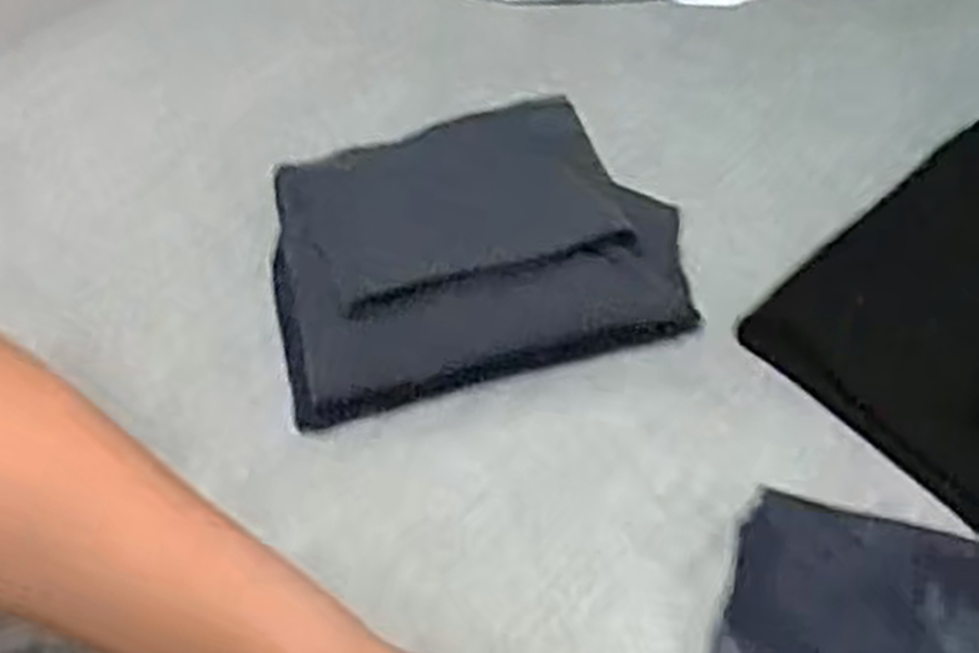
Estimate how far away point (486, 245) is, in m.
0.609
